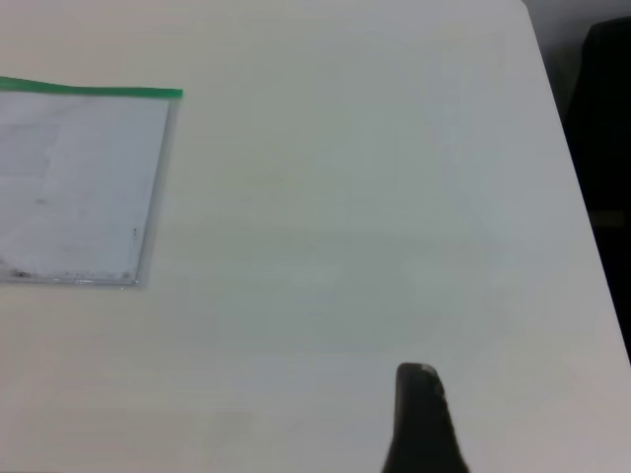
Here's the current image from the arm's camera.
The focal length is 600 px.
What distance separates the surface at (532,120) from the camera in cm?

63.6 centimeters

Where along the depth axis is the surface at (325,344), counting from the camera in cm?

49.5 centimeters

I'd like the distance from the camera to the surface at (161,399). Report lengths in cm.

46.6 centimeters

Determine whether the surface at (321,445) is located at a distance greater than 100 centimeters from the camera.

No

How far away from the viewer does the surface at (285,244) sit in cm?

54.5 centimeters

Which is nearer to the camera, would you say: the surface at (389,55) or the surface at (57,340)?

The surface at (57,340)

